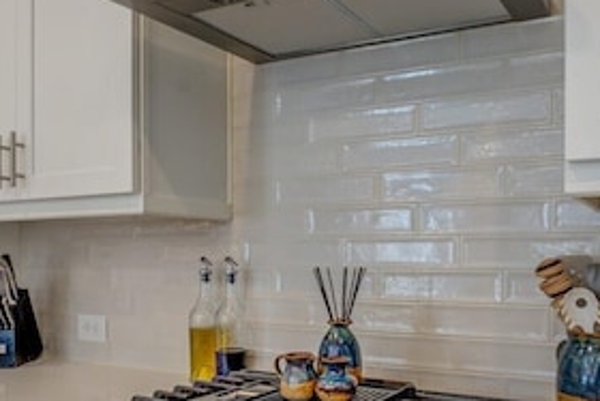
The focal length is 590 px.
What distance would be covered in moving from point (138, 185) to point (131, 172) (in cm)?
3

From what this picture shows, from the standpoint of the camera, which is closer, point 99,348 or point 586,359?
point 586,359

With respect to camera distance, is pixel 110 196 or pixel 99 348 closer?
pixel 110 196

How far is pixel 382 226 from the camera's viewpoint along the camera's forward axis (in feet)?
4.93

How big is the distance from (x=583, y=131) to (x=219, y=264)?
3.69 ft

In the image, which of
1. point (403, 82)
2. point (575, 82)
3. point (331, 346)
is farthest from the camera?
point (403, 82)

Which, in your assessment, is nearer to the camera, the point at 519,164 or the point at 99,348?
the point at 519,164

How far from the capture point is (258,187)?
1735mm

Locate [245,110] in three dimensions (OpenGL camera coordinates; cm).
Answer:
(-14, 25, -178)

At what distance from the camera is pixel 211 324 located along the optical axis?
170 centimetres

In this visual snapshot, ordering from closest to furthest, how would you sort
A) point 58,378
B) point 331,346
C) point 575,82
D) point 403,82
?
1. point 575,82
2. point 331,346
3. point 403,82
4. point 58,378

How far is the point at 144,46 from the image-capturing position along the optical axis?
1588 millimetres

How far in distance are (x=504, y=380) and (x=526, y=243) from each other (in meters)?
0.32

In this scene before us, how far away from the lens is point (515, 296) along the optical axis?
129 cm

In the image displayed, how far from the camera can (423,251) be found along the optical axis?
4.69 ft

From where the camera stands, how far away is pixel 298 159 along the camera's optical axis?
166cm

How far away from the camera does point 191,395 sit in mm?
1381

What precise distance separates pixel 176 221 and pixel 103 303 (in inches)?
16.3

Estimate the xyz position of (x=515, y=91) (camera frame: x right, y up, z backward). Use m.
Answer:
(0.50, 0.25, -1.31)

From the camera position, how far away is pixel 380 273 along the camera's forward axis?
4.91 ft

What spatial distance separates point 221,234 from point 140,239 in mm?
328

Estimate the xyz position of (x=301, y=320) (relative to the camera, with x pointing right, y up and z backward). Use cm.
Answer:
(1, -33, -163)

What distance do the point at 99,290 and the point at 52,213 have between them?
432 millimetres
